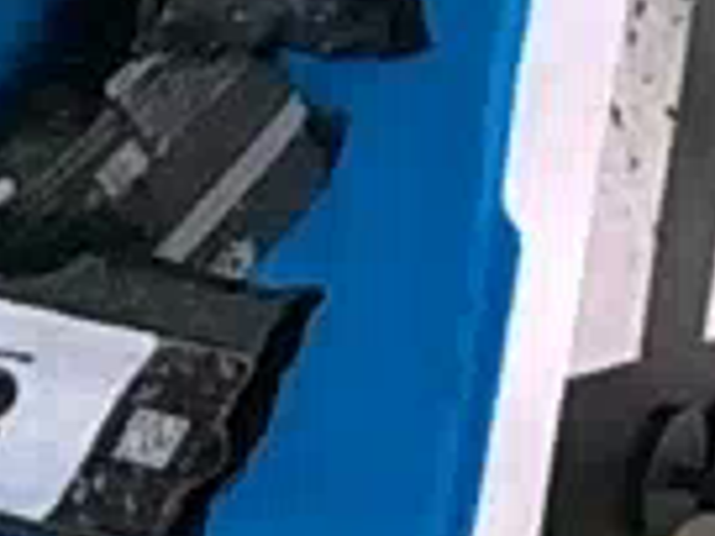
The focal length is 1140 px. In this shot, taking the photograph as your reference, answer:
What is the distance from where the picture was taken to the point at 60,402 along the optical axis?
0.25 m

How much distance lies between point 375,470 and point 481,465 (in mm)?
32

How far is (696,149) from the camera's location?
2.34 metres

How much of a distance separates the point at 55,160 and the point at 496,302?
13.8cm

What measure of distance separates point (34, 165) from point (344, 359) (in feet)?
0.41

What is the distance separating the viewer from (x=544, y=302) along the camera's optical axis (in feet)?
1.67

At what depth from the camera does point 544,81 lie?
0.47 metres

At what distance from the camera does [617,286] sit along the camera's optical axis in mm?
2187

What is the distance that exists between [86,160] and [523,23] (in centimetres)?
13.6

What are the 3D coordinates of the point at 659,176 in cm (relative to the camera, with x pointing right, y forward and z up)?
(60.2, 222.4, 18.1)

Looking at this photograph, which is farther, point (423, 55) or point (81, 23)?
point (423, 55)

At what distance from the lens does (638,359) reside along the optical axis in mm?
2319

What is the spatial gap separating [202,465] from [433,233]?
106 mm

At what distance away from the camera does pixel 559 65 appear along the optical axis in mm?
478

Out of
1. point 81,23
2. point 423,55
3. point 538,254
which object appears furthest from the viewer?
point 538,254

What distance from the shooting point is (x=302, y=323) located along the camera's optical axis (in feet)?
0.92

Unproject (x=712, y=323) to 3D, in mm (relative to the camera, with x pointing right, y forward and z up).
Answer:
(826, 2571, -128)

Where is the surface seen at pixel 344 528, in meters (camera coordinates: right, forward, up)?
(-0.003, 0.347, -0.080)

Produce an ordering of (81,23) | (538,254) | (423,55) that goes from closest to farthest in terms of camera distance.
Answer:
(81,23)
(423,55)
(538,254)

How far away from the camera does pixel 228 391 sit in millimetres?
265

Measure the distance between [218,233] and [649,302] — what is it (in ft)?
6.92

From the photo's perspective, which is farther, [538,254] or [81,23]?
[538,254]
